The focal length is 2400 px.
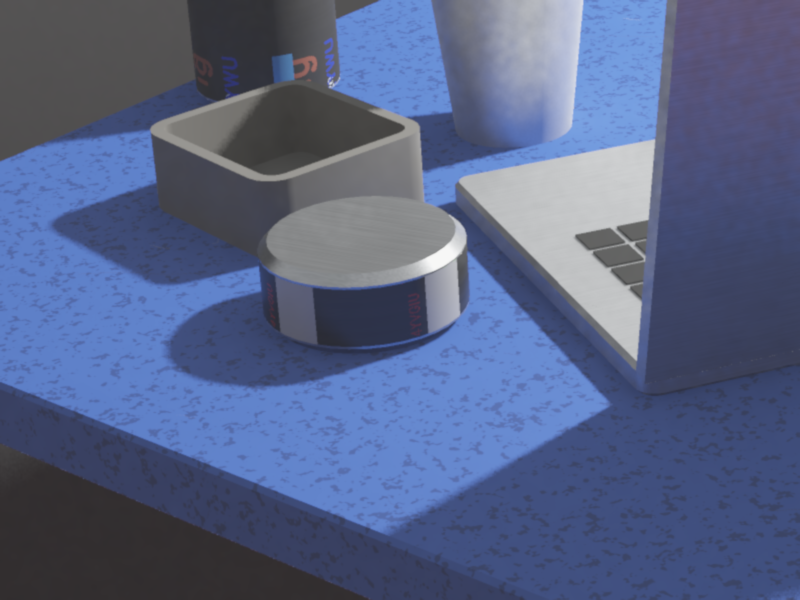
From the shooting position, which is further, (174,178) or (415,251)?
(174,178)

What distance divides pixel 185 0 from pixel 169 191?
571 mm

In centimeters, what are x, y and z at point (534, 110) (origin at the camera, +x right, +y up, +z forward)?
(6.3, 8.9, 113.1)

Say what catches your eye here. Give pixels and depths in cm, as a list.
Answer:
- can [364, 274]: 93.9 cm

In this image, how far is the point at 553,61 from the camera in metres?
1.12

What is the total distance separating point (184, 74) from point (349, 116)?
56.5 centimetres

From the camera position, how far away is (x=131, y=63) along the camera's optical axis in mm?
1612

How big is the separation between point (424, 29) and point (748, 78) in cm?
49.2

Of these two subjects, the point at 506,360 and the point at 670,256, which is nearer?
the point at 670,256

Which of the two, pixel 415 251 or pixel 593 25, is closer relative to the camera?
pixel 415 251

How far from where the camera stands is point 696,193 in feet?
2.79

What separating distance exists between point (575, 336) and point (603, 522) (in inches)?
5.68

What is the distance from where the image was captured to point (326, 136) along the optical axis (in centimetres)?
112.7

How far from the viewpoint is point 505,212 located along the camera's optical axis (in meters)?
1.04

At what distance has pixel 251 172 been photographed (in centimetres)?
103.5

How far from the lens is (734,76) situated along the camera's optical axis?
825 mm

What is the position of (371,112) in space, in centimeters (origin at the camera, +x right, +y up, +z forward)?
(-1.3, 8.5, 109.1)

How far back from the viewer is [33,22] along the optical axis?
5.047ft
